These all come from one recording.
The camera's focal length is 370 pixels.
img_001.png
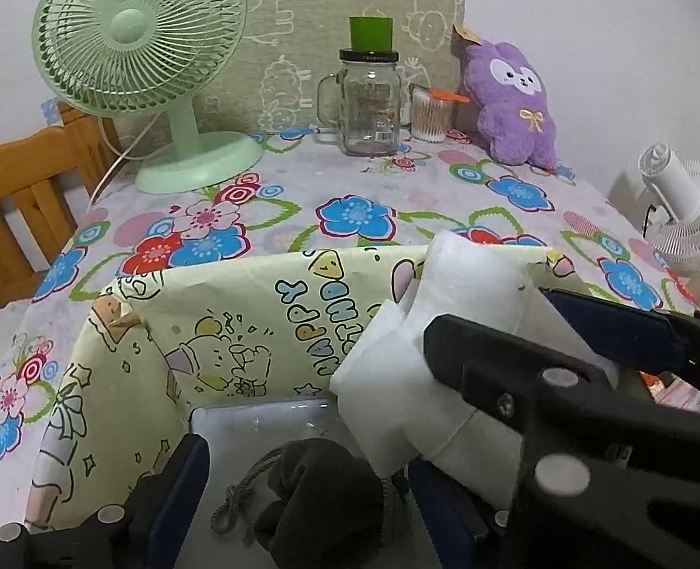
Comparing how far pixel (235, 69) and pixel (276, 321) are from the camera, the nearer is pixel (276, 321).
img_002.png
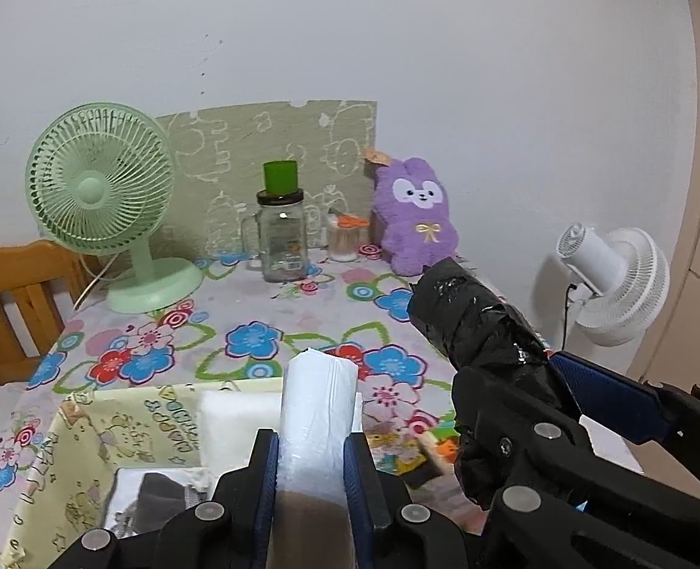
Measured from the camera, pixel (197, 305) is 53.1cm away.
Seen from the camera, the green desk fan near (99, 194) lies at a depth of 38.1cm.
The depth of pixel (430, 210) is 62.0cm.
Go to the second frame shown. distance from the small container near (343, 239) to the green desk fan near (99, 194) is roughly 40.2cm
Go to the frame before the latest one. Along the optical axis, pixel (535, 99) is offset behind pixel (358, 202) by 8.8cm.
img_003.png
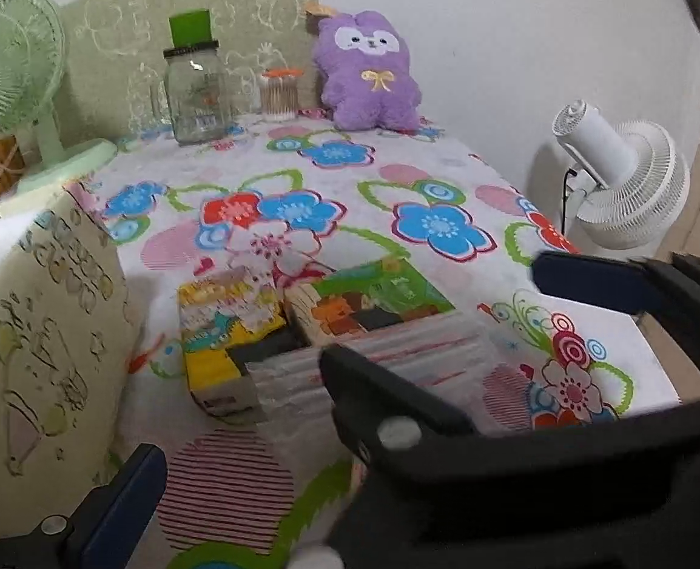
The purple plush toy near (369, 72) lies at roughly 44.6cm from the camera.
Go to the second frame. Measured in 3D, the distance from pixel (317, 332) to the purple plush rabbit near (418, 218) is 27.2cm.
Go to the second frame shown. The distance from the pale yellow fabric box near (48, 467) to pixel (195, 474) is 12.4cm.
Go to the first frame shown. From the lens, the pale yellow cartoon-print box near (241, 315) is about 14.4cm away.
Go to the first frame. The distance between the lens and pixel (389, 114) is 43.7cm.
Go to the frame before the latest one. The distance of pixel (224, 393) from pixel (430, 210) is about 48.8cm.
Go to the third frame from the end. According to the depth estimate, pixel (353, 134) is 44.9cm from the camera.
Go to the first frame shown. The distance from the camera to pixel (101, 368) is 10.9cm.
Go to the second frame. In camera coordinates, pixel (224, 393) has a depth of 23.5cm.
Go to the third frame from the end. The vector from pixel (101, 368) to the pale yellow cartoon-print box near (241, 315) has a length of 5.9cm.
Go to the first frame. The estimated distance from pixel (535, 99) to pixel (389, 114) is 23.9cm.
